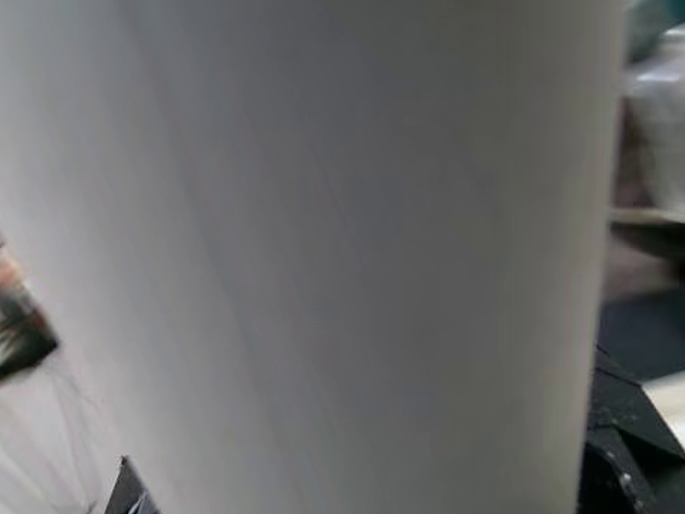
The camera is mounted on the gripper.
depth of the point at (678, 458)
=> 0.066 meters
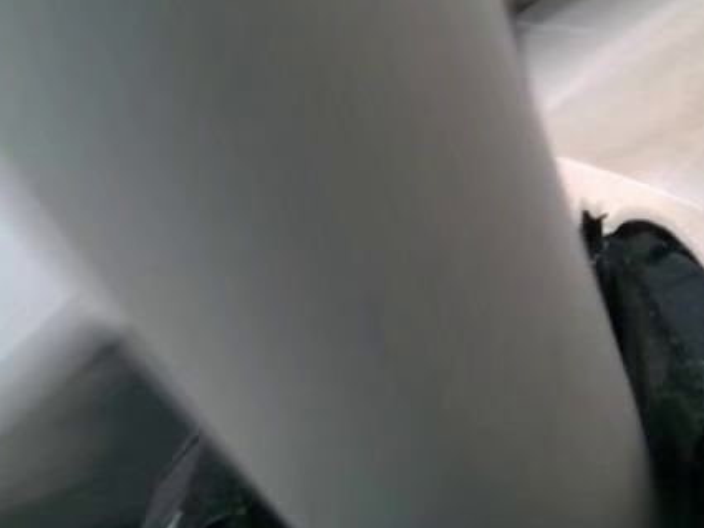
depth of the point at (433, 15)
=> 0.061 meters
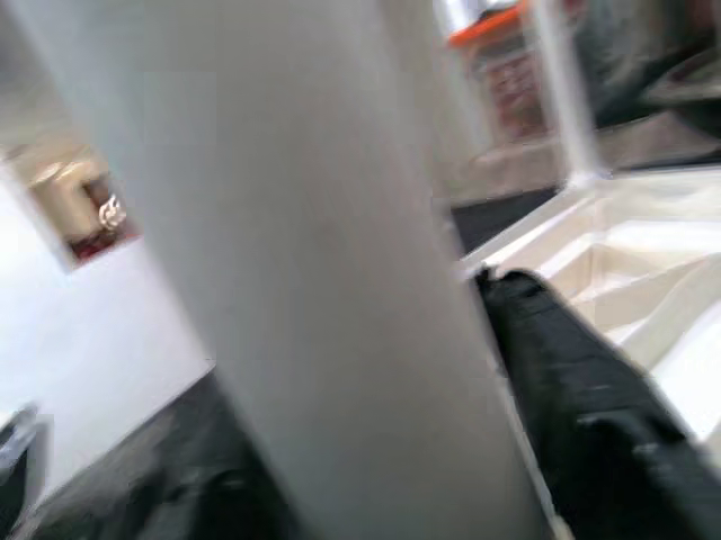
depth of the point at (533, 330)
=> 0.069 meters
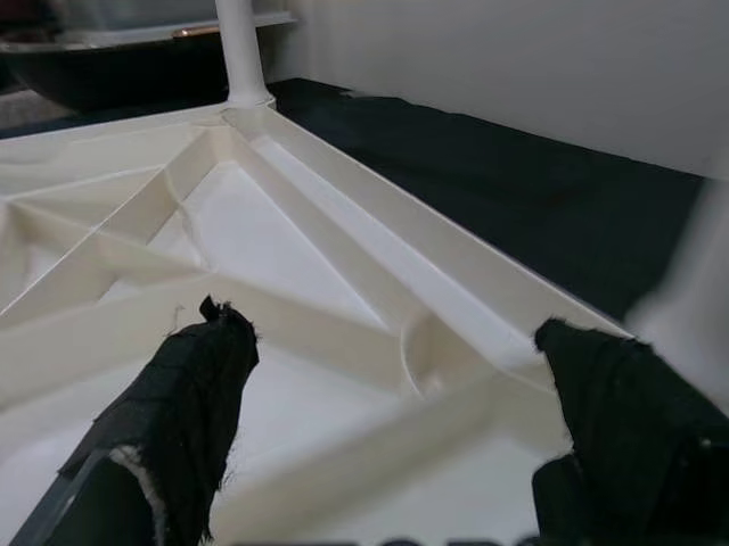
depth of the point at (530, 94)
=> 0.470 meters
